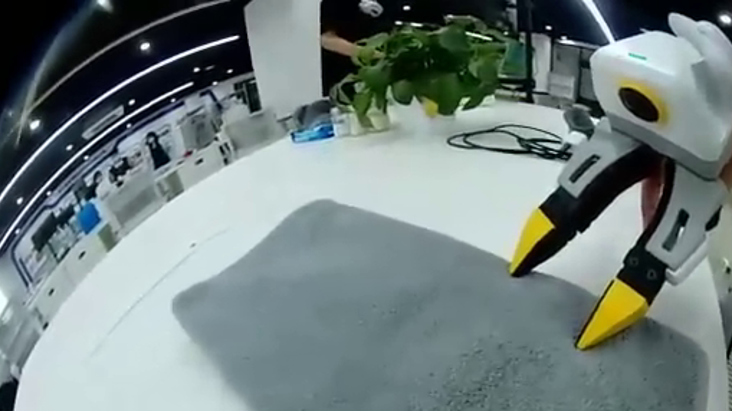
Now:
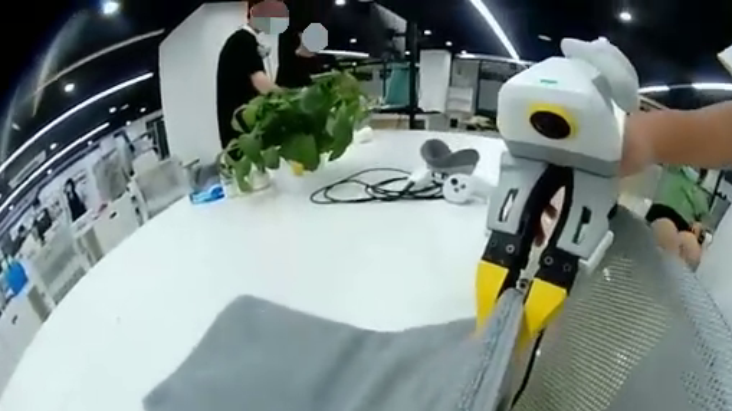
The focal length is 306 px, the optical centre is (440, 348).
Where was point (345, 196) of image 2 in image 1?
[491, 144]
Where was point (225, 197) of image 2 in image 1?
[334, 136]
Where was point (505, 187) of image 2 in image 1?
moved
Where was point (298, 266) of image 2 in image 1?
[457, 202]
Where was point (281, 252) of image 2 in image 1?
[427, 185]
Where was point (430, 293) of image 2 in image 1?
hidden
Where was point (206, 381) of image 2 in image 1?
[324, 333]
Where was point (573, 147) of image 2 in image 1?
moved
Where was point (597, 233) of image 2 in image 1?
moved
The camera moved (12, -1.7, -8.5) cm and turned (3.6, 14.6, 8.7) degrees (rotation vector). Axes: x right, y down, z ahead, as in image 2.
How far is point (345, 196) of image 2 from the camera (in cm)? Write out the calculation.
Same point in image 1: (491, 144)
Lens distortion: too large to triangulate
Estimated depth ≈ 57.9 cm
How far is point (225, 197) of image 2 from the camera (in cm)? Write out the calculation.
Same point in image 1: (334, 136)
Lens distortion: too large to triangulate
Estimated depth ≈ 64.9 cm
